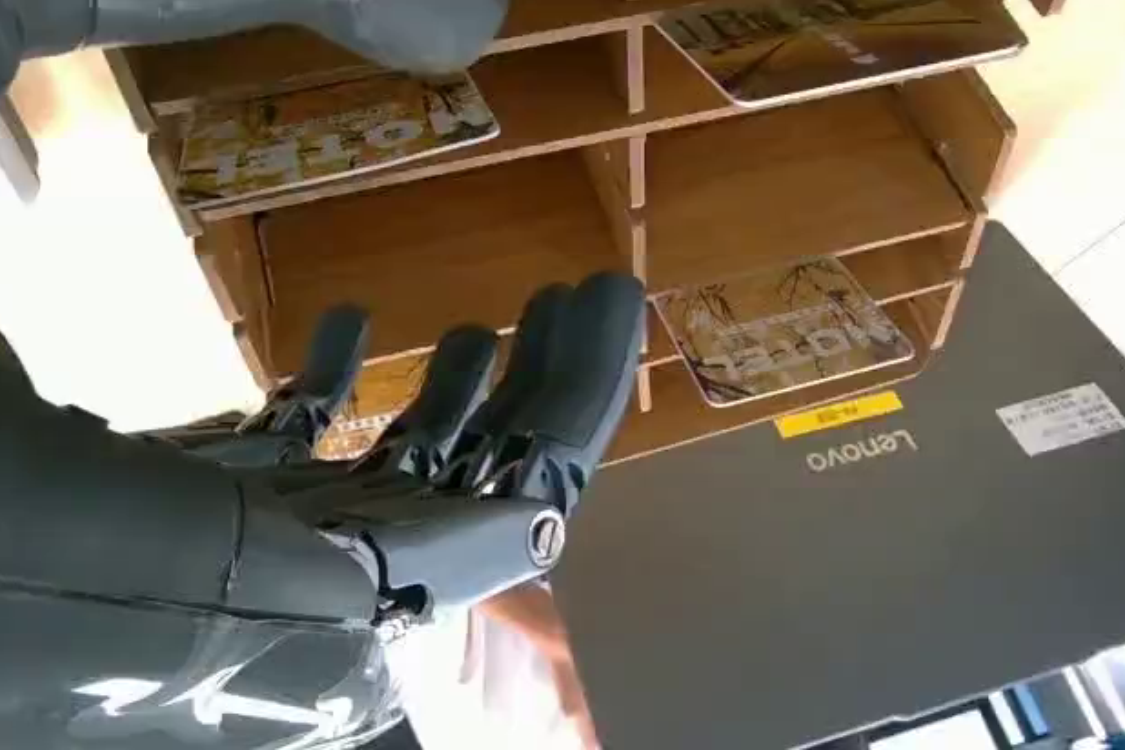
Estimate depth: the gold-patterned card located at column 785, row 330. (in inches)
Roughly 8 inches from the viewpoint.
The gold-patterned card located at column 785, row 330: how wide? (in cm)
That'd be about 5 centimetres.
